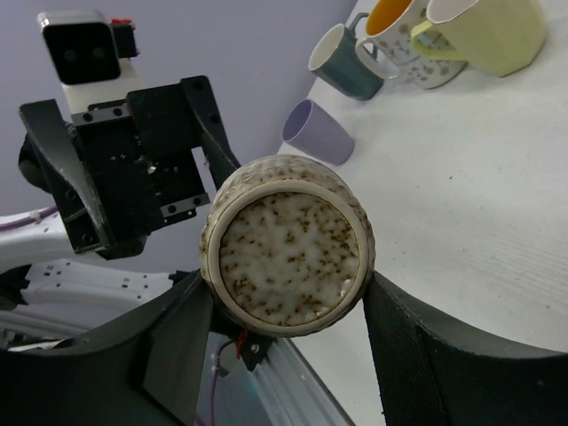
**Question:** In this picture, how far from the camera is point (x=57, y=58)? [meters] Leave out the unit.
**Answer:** 0.23

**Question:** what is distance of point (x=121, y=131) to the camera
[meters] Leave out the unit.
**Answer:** 0.24

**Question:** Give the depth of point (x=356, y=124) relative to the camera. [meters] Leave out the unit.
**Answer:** 0.60

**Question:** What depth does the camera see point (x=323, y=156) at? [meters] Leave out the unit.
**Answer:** 0.57

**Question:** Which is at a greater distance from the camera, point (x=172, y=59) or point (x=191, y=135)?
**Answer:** point (x=172, y=59)

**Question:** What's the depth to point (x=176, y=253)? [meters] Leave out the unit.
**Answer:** 0.85

